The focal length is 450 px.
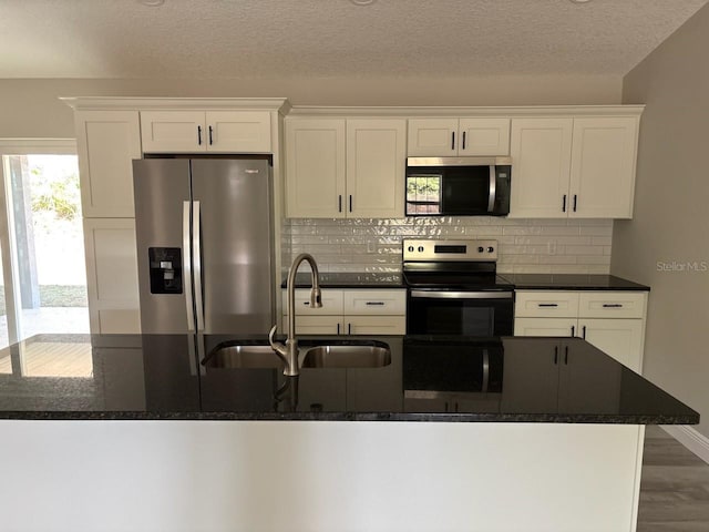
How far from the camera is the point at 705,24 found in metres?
2.55

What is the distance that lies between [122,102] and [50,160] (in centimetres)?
116

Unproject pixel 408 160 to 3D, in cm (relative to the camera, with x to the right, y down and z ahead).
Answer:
(39, -77, 327)

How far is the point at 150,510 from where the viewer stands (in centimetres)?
126

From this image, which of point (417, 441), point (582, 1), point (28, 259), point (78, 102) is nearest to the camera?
point (417, 441)

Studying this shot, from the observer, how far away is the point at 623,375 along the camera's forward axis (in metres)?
1.37

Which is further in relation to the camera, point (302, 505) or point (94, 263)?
point (94, 263)

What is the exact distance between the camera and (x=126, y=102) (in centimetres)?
306

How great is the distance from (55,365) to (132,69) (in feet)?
9.08

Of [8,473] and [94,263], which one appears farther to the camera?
[94,263]

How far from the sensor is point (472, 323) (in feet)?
10.2

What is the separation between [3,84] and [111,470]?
3.68 metres

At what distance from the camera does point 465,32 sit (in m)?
2.84

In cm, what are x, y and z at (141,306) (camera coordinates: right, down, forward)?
(-141, 27, 296)

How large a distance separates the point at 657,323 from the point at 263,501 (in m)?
2.88

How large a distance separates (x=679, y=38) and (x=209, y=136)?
3.07 meters

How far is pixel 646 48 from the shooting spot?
9.96 feet

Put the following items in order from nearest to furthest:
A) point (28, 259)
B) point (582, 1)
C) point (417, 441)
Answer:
1. point (417, 441)
2. point (582, 1)
3. point (28, 259)

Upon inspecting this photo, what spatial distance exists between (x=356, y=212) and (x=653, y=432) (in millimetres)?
2455

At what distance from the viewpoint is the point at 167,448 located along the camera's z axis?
1.24m

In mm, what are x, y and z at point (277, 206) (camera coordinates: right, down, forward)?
(-540, -416, 3154)

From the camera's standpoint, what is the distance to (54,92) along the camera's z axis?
355cm
